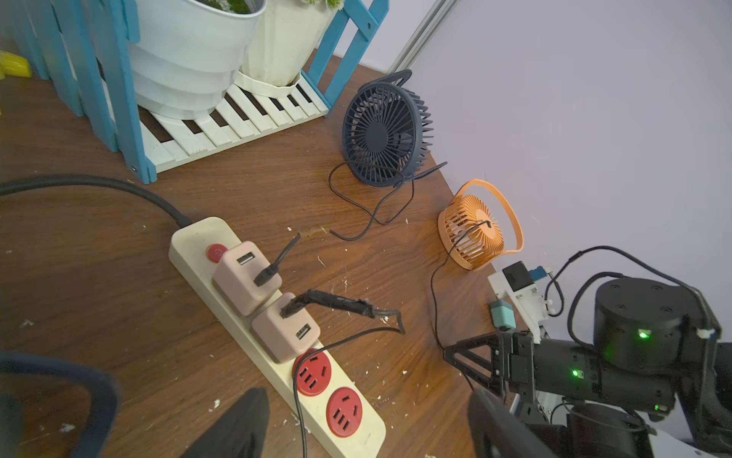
Hey, if I nudge the gripper 70 mm forward, are the fingertips going to end up short of the cream power strip at 190,242? Return JSON.
Answer:
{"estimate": true}
Answer left or right: which side of the hand is the cream power strip at 190,242 on in the photo? Return JSON.
Answer:
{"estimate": "left"}
In this photo, is the gripper on the left or the right side of the dark blue desk fan at 382,135? Return JSON.
Answer:
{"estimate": "left"}
Up or down in the image: which way must the cream power strip at 190,242 move to reach the dark blue desk fan at 382,135? Return JSON.
Answer:
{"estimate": "up"}
The cream power strip at 190,242: which way does the orange desk fan at 471,230 have to move to get there, right or left? Return JSON.
Answer:
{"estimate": "left"}
Does the cream power strip at 190,242 have to move farther from or closer to the camera to get to the dark blue desk fan at 382,135? Return JSON.
Answer:
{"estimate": "farther"}
Toward the orange desk fan at 471,230, does the dark blue desk fan at 382,135 need to move up or down in the image? Return JSON.
Answer:
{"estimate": "down"}
